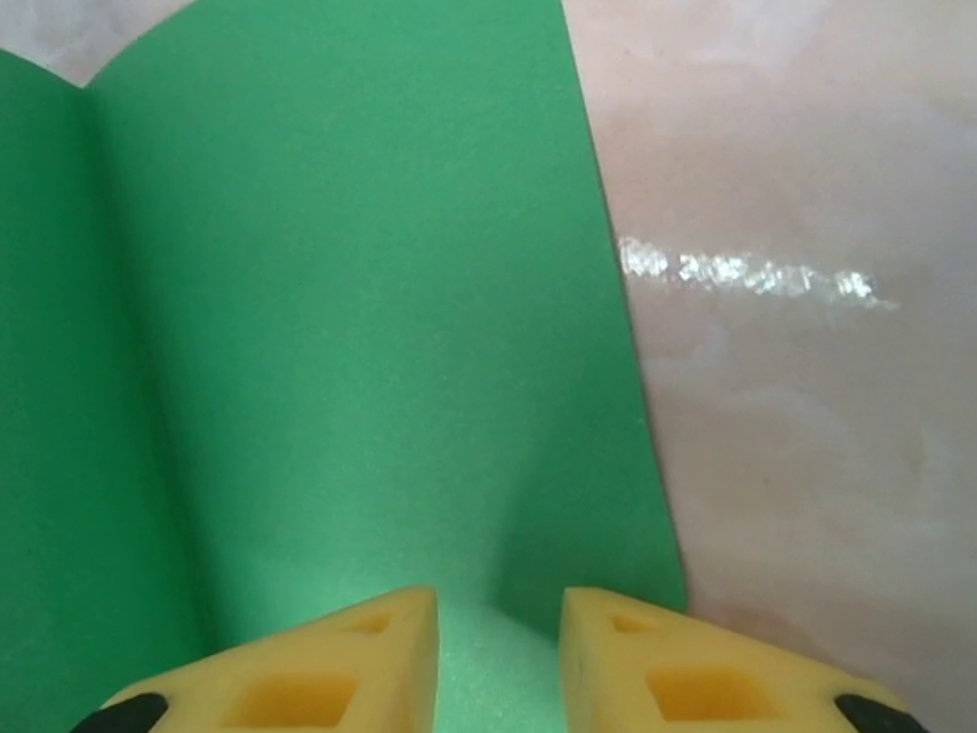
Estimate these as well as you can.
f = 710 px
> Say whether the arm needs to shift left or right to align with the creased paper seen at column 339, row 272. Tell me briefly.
The creased paper seen at column 339, row 272? left.
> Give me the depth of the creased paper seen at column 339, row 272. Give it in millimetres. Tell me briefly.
Somewhere near 108mm.
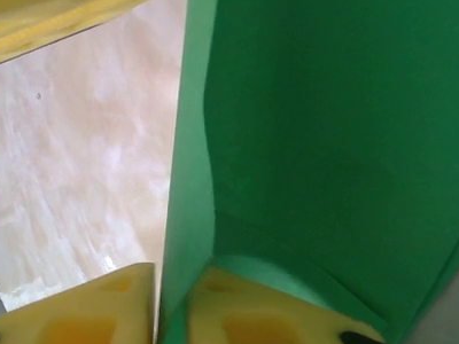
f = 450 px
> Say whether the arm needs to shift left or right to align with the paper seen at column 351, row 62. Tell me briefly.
The paper seen at column 351, row 62? right.
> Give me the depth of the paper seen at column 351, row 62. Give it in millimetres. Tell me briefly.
Somewhere near 86mm.
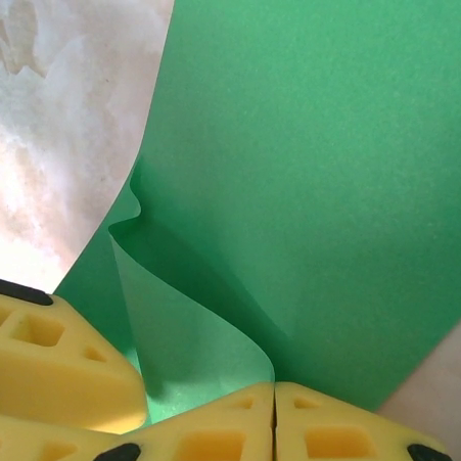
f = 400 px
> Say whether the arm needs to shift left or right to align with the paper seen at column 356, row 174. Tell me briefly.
The paper seen at column 356, row 174? right.
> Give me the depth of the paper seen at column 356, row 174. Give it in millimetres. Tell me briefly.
Somewhere near 75mm.
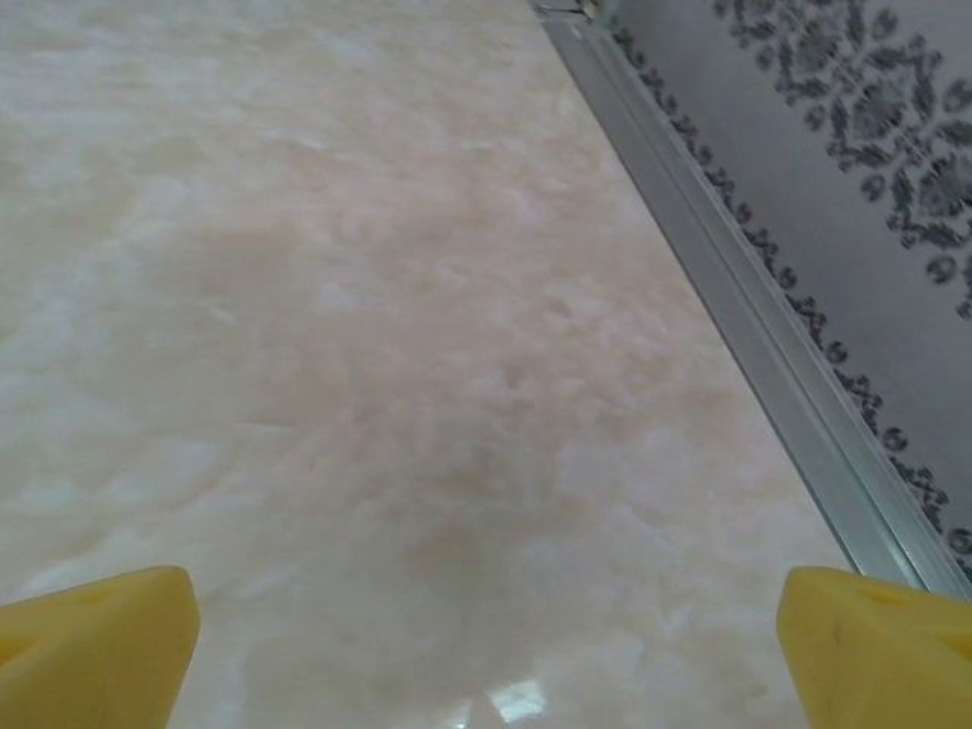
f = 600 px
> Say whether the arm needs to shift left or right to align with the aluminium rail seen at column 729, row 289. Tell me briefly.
The aluminium rail seen at column 729, row 289? right.
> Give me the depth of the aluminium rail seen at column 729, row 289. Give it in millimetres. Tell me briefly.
Somewhere near 341mm.
